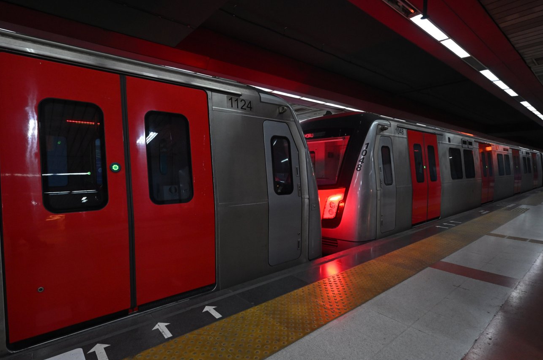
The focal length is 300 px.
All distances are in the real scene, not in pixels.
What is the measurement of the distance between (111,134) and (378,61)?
24.4 ft

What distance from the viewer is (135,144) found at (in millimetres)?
2601

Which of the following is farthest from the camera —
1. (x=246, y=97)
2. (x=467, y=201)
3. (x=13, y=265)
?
(x=467, y=201)

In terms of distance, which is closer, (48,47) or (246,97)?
(48,47)

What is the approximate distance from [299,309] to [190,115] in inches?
86.3

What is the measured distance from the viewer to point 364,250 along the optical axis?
5.00 m

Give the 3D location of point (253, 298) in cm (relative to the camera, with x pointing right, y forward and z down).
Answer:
(-20, 308, 123)

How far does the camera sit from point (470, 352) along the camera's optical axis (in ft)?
7.72

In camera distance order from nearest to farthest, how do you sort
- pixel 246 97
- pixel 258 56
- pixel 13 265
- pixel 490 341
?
1. pixel 13 265
2. pixel 490 341
3. pixel 246 97
4. pixel 258 56

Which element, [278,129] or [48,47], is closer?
[48,47]

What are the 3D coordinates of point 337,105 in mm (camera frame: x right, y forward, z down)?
(2307, 10739, -2646)

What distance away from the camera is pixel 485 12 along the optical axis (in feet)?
17.2

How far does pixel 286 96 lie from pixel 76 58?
7.53m

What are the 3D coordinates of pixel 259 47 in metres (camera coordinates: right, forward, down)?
(-0.30, 6.92, -3.05)

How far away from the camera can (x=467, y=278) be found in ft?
12.7

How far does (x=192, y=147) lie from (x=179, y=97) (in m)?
0.51

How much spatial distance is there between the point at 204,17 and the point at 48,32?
2.43 m

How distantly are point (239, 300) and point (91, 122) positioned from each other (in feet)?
7.05

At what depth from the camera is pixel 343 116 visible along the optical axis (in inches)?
244

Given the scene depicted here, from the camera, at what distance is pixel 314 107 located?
1252 cm

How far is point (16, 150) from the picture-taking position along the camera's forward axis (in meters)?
2.03

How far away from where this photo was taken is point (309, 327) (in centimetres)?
258
